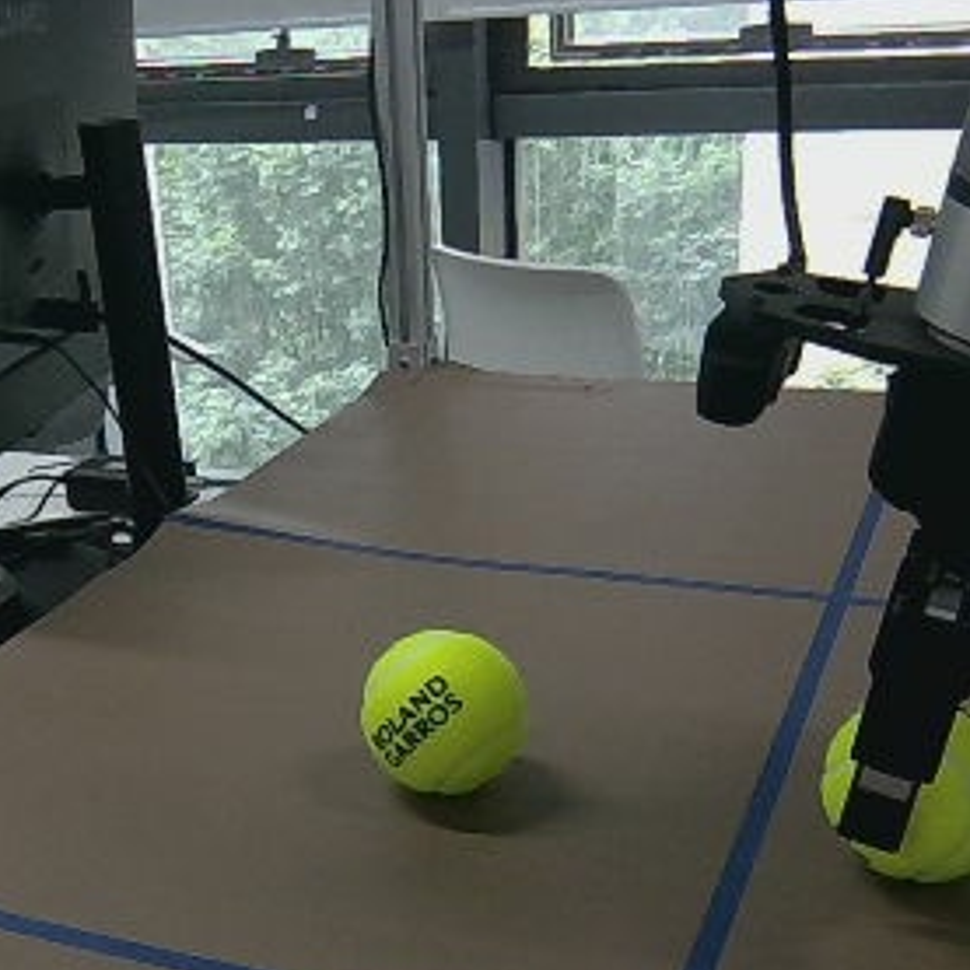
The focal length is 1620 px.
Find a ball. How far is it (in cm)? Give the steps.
Pixel: (439, 709)
Edges: (362, 710), (527, 710)
Size in pixels = 527 − 362 = 165 px
Actual size ≈ 6.7 cm
Depth = focal length × actual size / size in pixels = 1620 × 6.7 / 165 = 65.8 cm
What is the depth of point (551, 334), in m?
2.054
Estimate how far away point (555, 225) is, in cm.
275.2
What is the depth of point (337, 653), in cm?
82.0
